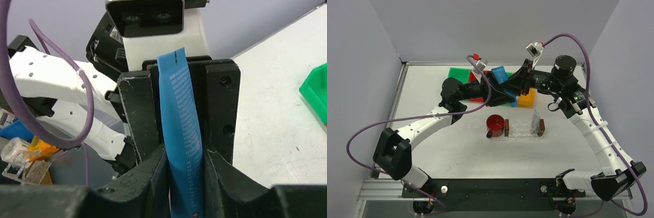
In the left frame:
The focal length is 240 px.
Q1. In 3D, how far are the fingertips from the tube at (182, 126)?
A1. About 4.1 cm from the tube at (182, 126).

